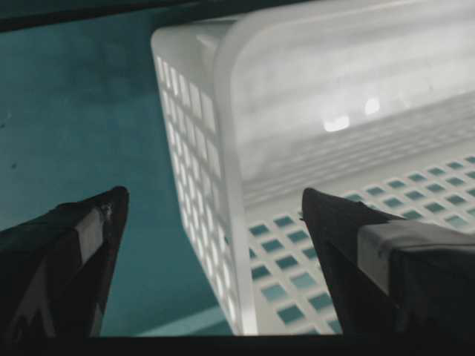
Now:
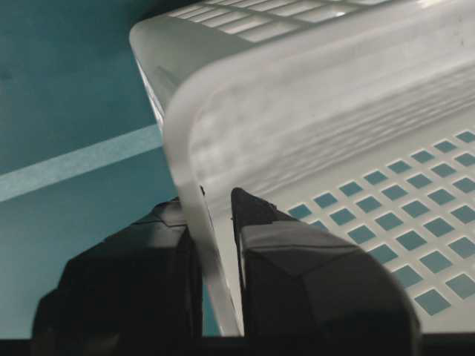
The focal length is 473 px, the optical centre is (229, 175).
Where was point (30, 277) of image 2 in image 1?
out of view
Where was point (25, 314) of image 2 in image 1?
out of view
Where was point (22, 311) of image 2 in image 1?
out of view
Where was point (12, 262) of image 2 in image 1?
out of view
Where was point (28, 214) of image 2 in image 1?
out of view
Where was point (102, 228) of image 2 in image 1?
out of view
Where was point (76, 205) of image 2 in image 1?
out of view
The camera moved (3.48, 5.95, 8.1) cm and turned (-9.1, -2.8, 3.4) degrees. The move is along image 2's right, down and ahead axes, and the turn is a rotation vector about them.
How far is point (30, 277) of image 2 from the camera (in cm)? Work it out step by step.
Match in image 1: out of view, so can't triangulate
Depth ~ 24.6 cm
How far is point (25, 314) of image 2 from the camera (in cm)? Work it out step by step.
Match in image 1: out of view, so can't triangulate
Depth ~ 25.5 cm
